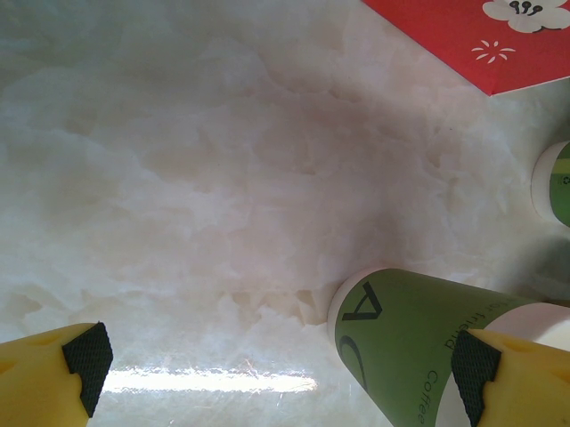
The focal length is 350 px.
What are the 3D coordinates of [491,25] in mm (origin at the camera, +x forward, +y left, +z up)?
(169, -103, 93)

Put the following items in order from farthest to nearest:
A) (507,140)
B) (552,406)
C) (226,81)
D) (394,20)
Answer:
(507,140) > (394,20) > (226,81) > (552,406)

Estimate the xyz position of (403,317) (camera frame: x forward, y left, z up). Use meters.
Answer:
(0.145, -0.052, -0.042)

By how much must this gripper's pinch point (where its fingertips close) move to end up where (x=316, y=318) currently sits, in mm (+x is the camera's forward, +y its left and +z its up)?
(107, -21, -24)

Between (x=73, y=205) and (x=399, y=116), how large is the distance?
177mm

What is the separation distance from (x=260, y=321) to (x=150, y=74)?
0.440 feet

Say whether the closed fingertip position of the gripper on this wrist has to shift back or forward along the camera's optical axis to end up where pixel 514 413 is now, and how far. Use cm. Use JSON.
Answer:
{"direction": "back", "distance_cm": 2.2}

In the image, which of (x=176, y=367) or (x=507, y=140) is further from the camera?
(x=507, y=140)

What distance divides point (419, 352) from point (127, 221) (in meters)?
0.13

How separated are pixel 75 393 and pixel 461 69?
24.2 cm

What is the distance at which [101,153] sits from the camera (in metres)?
0.15

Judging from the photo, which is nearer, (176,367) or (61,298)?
(61,298)

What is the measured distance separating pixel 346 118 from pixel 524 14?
0.09 m

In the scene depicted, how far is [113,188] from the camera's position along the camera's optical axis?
15.7cm

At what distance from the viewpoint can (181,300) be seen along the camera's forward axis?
0.17 m

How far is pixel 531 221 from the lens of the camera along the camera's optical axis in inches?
9.99

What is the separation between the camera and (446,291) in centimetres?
14.7

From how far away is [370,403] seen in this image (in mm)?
221

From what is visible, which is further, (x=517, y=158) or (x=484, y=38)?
(x=517, y=158)

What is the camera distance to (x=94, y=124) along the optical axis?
0.15m

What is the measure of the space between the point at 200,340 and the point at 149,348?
0.98 inches

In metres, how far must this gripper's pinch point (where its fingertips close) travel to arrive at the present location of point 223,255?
0.09

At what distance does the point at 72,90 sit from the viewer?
148 millimetres

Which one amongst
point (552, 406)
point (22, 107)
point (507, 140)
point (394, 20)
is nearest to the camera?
point (552, 406)

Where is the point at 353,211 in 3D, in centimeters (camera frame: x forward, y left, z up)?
(20.1, -4.2, 0.3)

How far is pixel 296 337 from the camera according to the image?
0.20m

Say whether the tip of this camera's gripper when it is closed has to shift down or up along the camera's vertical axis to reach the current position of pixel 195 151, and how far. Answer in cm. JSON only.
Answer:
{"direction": "up", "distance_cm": 6.5}
